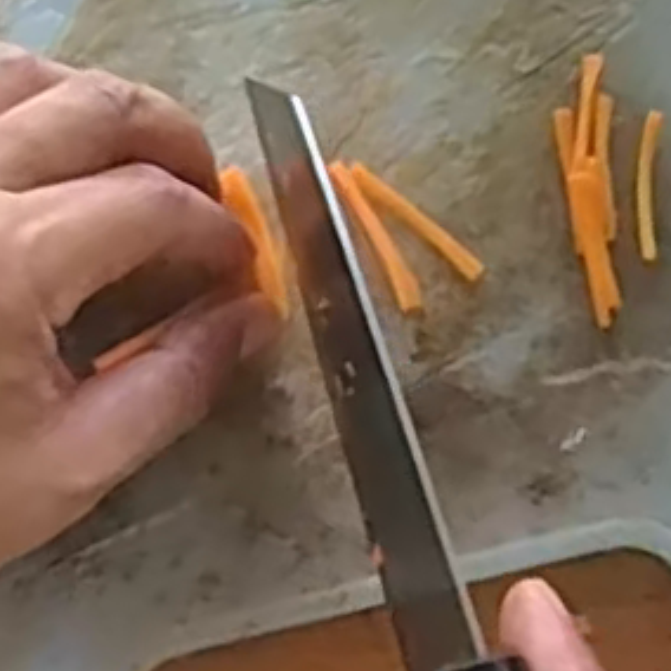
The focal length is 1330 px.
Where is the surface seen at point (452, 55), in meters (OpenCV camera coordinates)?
(0.030, -0.072, 0.342)

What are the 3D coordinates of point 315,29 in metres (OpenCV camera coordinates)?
(-0.005, -0.079, 0.341)

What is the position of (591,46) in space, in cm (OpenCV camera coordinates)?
(6.7, -7.5, 34.5)

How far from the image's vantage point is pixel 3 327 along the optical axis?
0.245 metres

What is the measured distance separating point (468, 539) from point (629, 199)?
0.308ft

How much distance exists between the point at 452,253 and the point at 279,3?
0.081 meters

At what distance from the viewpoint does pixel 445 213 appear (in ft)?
1.089

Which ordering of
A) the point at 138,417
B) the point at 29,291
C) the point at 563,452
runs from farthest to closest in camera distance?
the point at 563,452, the point at 138,417, the point at 29,291

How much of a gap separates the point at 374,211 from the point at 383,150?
0.67 inches

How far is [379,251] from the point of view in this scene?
326 millimetres

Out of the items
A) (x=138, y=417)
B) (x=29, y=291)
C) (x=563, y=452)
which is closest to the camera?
(x=29, y=291)

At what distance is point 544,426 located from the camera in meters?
0.322

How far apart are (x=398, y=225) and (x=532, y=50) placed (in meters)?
0.061

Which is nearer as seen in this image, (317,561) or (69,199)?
(69,199)

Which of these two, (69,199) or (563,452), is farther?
(563,452)

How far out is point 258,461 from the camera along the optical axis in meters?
0.313

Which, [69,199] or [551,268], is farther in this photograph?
[551,268]

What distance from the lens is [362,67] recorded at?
34.0 cm

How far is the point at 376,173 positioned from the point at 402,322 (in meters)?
0.039

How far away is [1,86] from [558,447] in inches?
6.03

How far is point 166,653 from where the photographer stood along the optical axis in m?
0.302

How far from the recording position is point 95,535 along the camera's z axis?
1.005ft

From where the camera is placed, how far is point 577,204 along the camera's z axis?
334 millimetres
